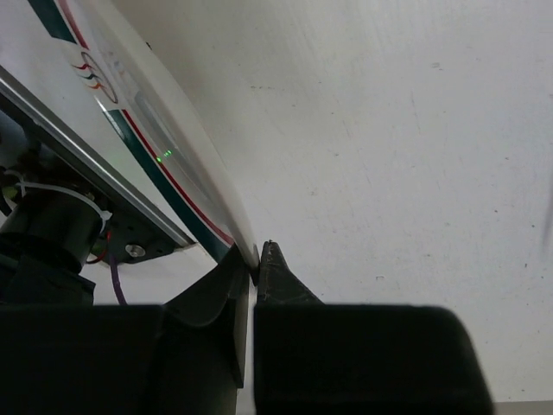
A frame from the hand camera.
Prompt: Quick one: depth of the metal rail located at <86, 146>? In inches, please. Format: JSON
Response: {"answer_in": 9.7}

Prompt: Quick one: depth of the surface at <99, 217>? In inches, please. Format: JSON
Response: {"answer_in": 11.4}

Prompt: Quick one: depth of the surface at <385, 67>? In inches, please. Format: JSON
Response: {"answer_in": 7.6}

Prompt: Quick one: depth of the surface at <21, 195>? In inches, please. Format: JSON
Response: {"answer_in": 10.2}

